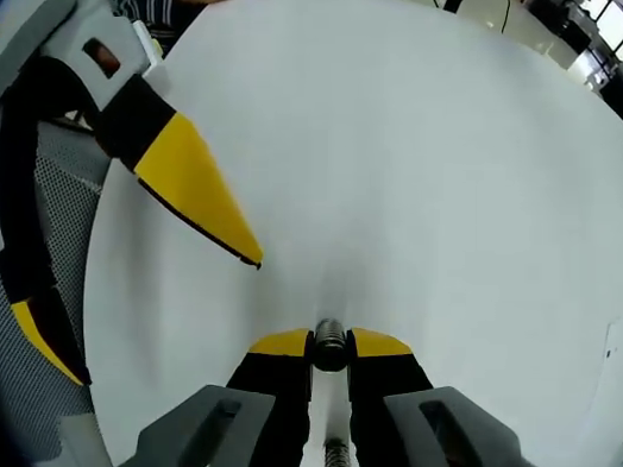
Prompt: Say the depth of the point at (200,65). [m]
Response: 0.197 m.

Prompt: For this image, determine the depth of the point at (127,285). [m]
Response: That's 0.151 m.

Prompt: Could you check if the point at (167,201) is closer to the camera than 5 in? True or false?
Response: True.

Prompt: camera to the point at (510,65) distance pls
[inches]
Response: It's about 7.7 in away.

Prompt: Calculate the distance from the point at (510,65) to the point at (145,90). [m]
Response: approx 0.387 m

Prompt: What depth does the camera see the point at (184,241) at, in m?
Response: 0.157 m.

